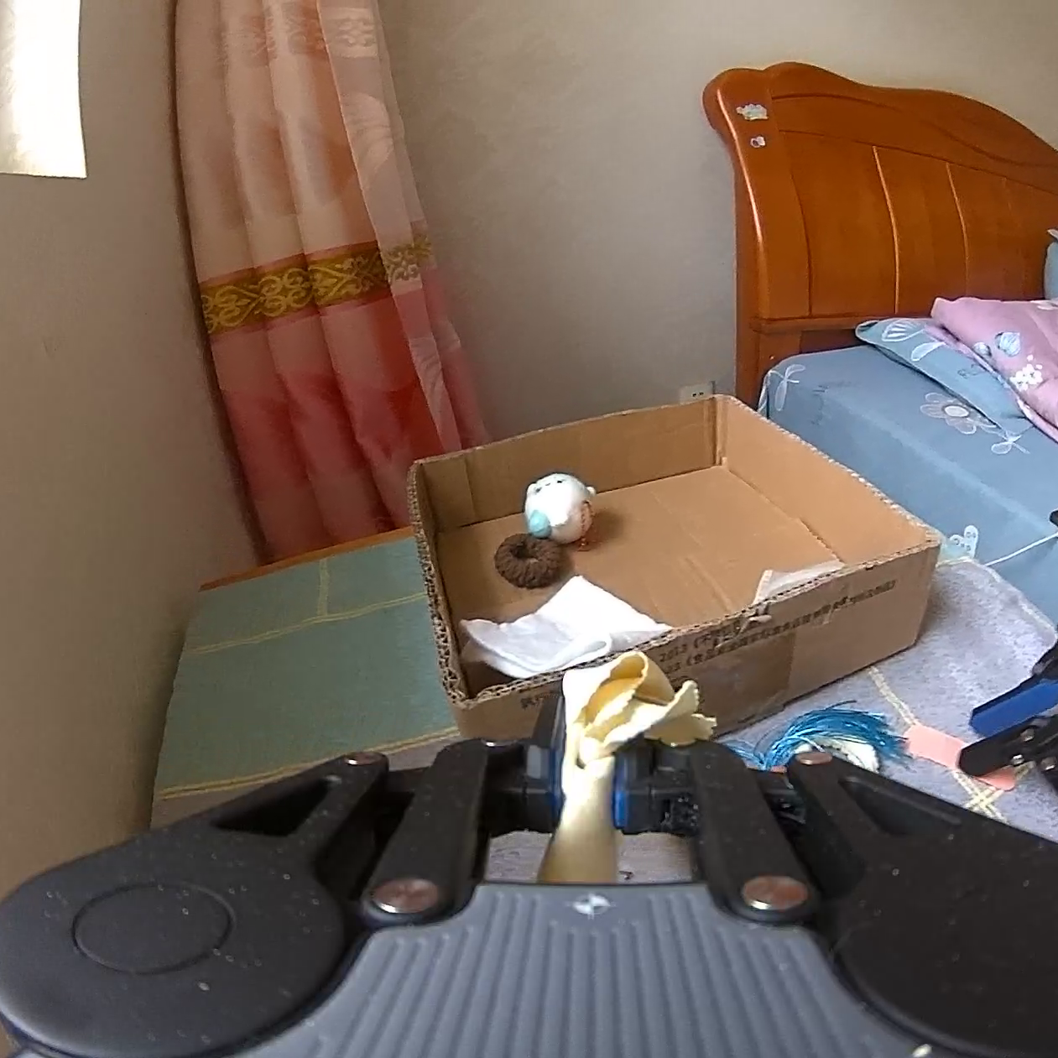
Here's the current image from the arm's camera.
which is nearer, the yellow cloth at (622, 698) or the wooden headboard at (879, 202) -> Of the yellow cloth at (622, 698) and the wooden headboard at (879, 202), the shallower in depth is the yellow cloth.
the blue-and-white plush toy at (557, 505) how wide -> The true width of the blue-and-white plush toy at (557, 505) is 4.4cm.
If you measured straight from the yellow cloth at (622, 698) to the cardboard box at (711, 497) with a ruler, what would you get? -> Straight-line distance, the yellow cloth at (622, 698) to the cardboard box at (711, 497): 36.8cm.
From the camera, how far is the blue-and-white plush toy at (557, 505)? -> The z-distance from the camera to the blue-and-white plush toy at (557, 505) is 40.1cm.
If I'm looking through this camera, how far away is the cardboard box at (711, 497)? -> Looking through the camera, the cardboard box at (711, 497) is about 47.0cm away.
